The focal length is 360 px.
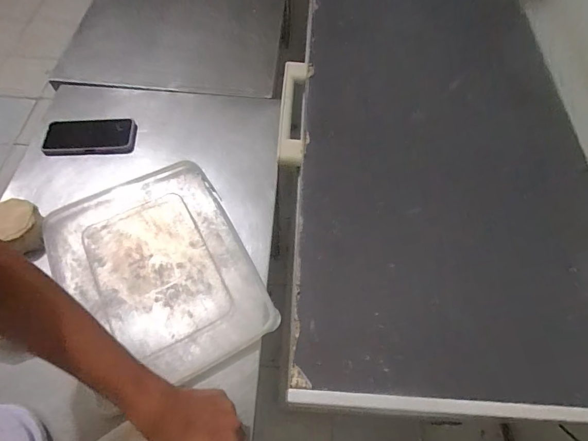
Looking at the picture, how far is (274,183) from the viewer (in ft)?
2.242

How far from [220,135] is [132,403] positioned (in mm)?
501

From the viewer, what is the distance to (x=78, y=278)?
1.903 ft

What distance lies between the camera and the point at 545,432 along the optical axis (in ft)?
3.140

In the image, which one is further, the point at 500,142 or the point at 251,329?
the point at 500,142

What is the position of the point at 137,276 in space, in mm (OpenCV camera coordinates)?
(-254, 91, 590)

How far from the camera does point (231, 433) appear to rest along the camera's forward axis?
409mm

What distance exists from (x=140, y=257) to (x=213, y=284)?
0.438 feet

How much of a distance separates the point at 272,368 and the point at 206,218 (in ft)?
2.634

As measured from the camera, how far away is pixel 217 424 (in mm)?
406

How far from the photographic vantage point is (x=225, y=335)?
54.4 cm

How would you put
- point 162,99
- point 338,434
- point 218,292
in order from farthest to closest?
1. point 338,434
2. point 162,99
3. point 218,292

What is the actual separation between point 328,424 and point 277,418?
0.549 ft

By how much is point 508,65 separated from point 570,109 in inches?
22.48

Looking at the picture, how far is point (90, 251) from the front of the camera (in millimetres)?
599

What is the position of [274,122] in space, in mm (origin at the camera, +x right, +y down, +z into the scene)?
(-39, -194, 720)

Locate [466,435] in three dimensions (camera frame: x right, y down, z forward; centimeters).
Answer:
(51.8, 64.3, 109.0)

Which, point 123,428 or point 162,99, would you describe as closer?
point 123,428

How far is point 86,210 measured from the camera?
63.1 cm

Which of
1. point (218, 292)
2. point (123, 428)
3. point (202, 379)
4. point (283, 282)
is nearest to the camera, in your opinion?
point (123, 428)

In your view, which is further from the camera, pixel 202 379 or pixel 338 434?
pixel 338 434

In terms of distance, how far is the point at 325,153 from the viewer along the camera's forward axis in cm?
68.3

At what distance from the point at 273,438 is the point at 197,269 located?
852 mm
